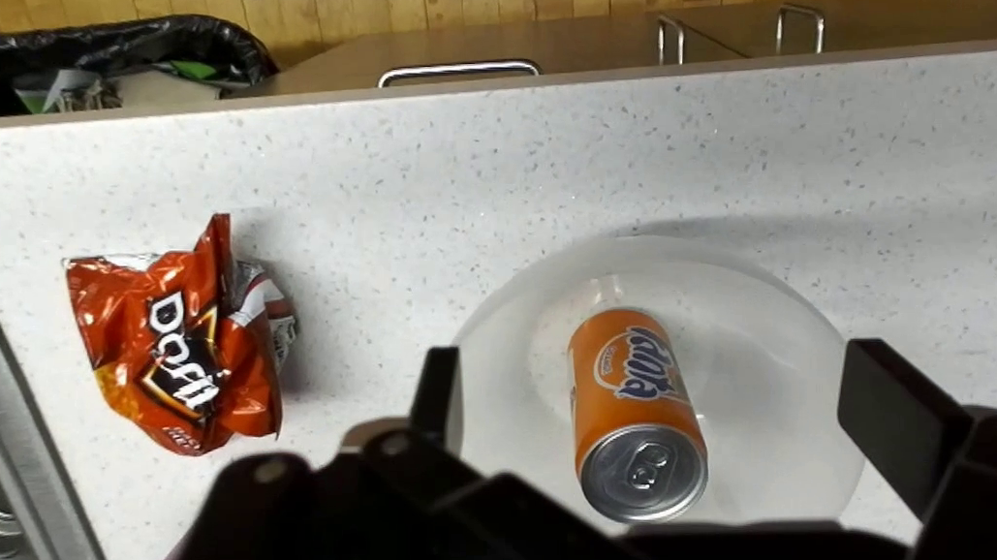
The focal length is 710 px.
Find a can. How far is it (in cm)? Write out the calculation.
Location: (639, 443)
Edges: (572, 418), (693, 410)
Size in the image = sqrt((693 - 572)^2 + (418 - 410)^2) = 121 px
Physical size: about 5.3 cm
Depth = focal length * physical size / size in the image = 710 * 5.3 / 121 = 31.1 cm
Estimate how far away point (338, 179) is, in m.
0.356
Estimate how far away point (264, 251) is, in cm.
37.4
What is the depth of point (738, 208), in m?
0.357
